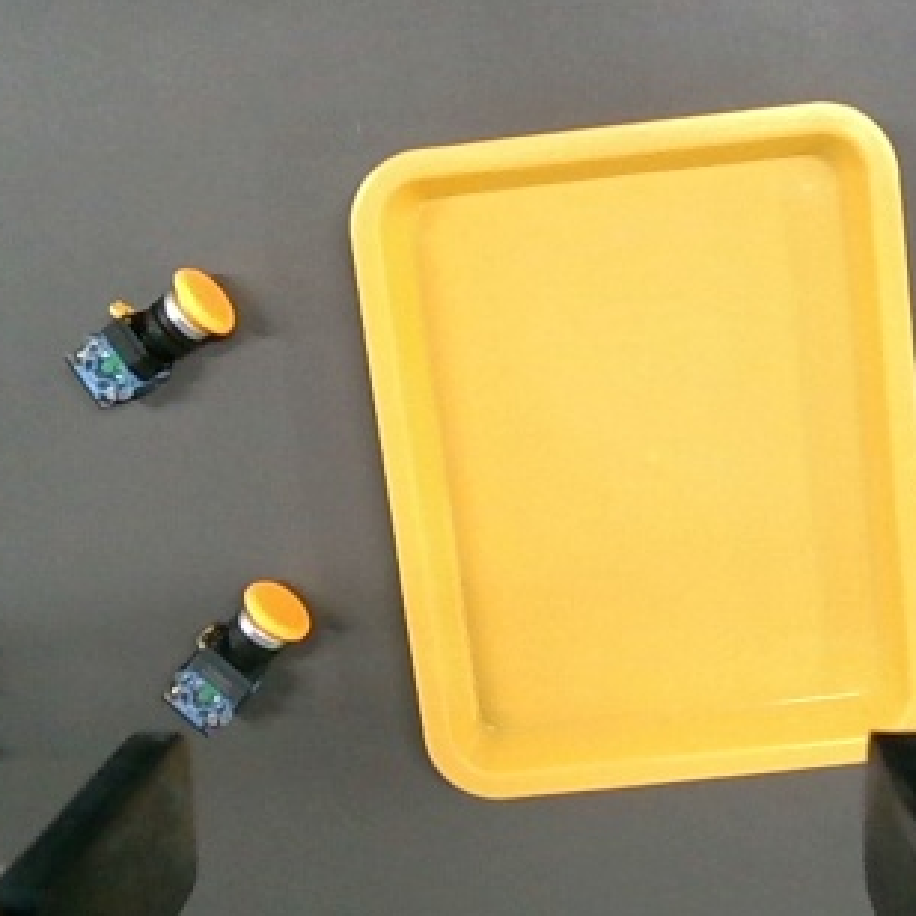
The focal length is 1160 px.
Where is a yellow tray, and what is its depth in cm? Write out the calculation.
Position in the image: (402, 486)
Edges: (616, 125), (689, 781)
Size in the image = √((689 − 616)² + (781 − 125)²) = 660 px
Physical size ≈ 33.4 cm
Distance from the camera = focal length × physical size / size in the image = 1160 × 33.4 / 660 = 58.7 cm
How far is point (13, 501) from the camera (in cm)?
61.8
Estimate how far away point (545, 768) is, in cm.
59.5
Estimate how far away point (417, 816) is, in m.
0.633
